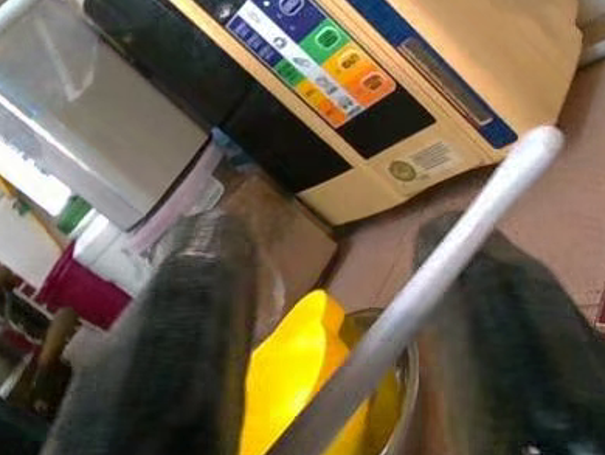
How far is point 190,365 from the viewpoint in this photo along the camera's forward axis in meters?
0.07

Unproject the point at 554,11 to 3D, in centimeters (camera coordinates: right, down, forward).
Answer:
(15.7, -13.5, 38.6)

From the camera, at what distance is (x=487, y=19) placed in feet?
1.14

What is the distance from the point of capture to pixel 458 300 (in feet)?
0.26

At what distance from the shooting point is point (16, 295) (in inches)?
26.73

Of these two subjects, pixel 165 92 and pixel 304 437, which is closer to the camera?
pixel 304 437

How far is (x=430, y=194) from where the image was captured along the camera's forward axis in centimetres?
46.3

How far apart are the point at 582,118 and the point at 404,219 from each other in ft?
0.49

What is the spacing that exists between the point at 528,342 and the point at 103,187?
0.46 metres

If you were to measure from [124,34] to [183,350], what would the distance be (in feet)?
1.48

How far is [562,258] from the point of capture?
0.31 m

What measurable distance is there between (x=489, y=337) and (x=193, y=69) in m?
0.42

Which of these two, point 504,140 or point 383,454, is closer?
point 383,454

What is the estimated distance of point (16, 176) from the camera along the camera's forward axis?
595 millimetres

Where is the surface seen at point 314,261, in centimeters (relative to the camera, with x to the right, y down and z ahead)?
(0.9, 2.7, 50.5)

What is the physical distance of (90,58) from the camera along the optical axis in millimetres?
485

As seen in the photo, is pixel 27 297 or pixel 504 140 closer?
pixel 504 140

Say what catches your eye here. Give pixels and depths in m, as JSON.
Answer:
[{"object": "white brush handle", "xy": [419, 281], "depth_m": 0.080}]
